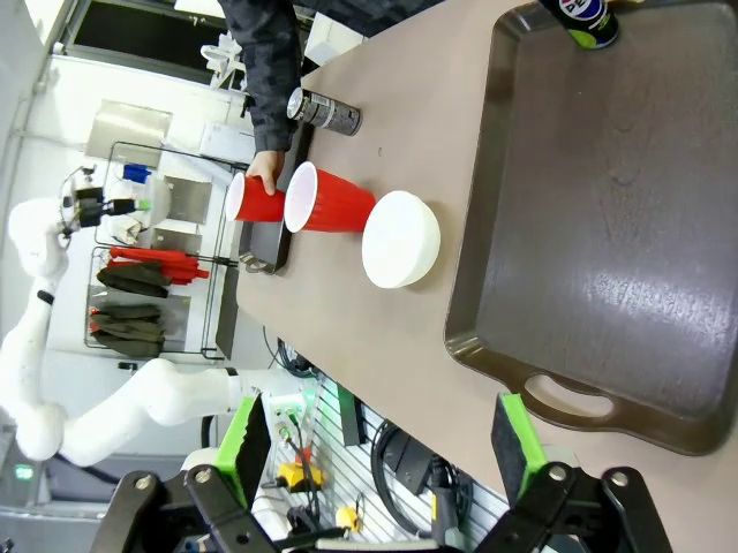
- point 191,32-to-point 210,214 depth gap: 0.88 m
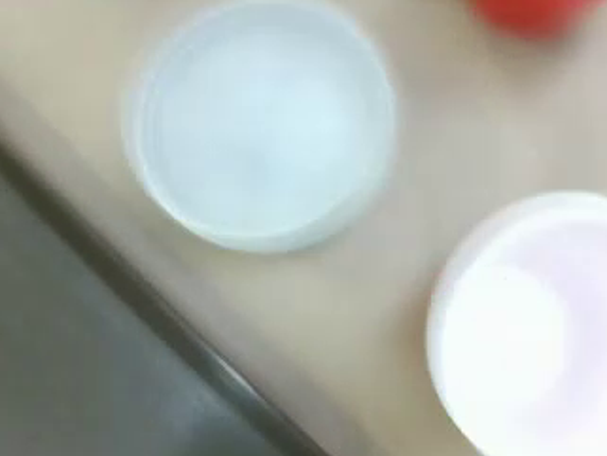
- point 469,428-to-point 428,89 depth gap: 0.12 m
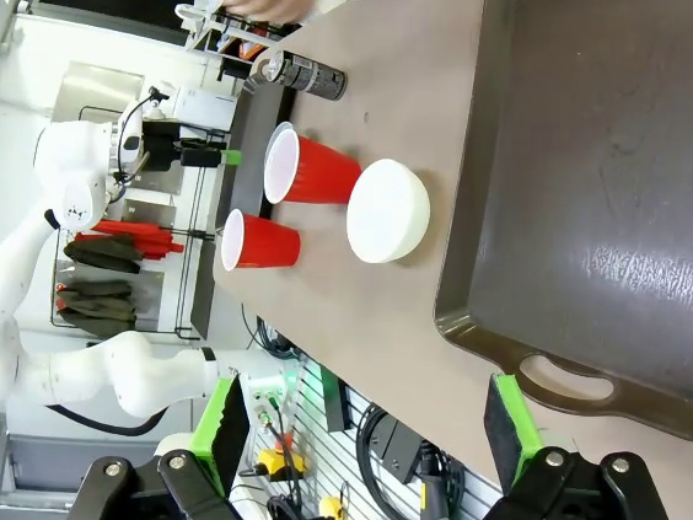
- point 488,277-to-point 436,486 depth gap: 0.15 m
